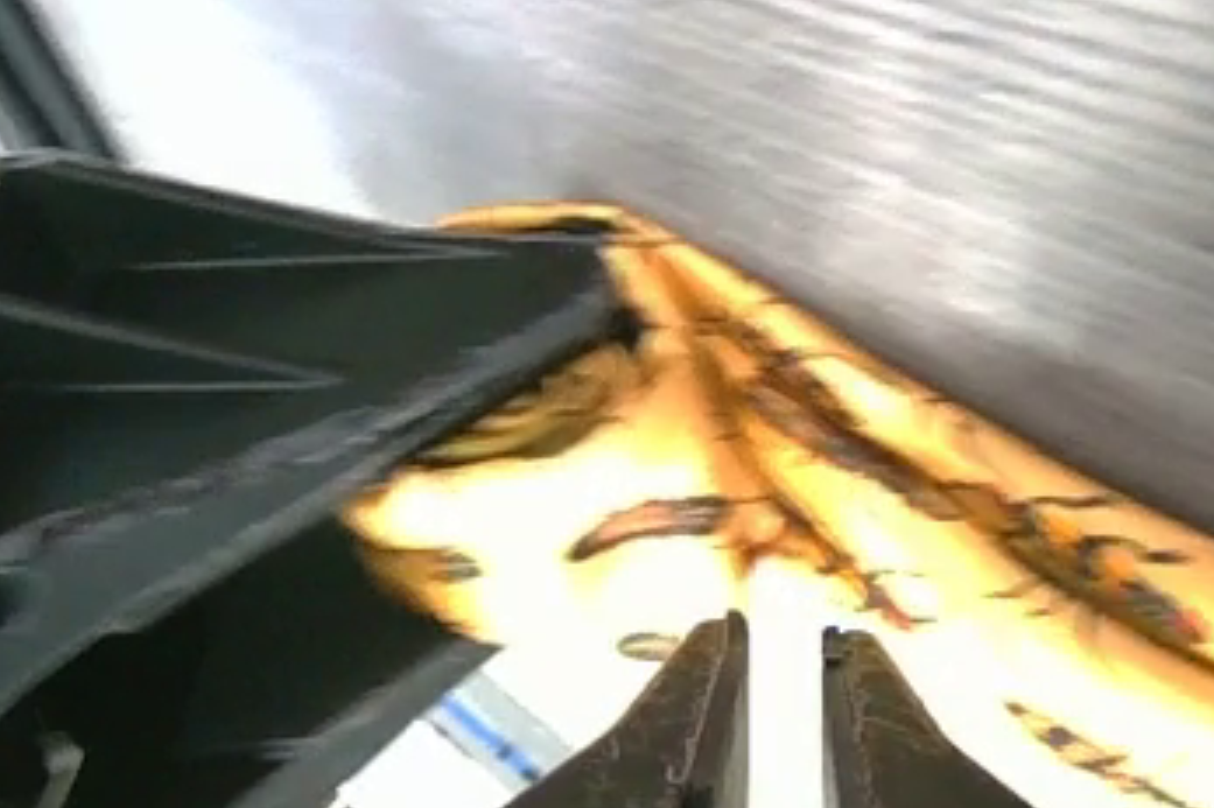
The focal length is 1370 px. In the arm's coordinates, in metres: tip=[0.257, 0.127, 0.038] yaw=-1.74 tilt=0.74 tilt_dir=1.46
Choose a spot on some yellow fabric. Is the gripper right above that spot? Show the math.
Yellow fabric: pixel (1089, 641)
Going straight down, the gripper lands at: (889, 553)
Offset right in the image ≈ 0.026 m
Offset up in the image ≈ 0.009 m (as if seen from straight overhead; perspective puts the point's pixel below the landing spot)
Image right, in the arm's axes = (cos(yaw), sin(yaw)) = (cos(-1.74), sin(-1.74)) = (-0.168, -0.986)
Image up, in the arm's axes = (-sin(yaw), cos(yaw)) = (0.986, -0.168)
Move = offset right × image right + offset up × image up = 0.026 × (-0.168, -0.986) + 0.009 × (0.986, -0.168) = (0.005, -0.027) m
Goal = tip + move = (0.257, 0.127) + (0.005, -0.027) = (0.262, 0.100) m
Distance to move = √(0.005² + (-0.027)²) = 0.027 m
Lined up (within 0.02 m)? 0.027 ≥ 0.02, so no
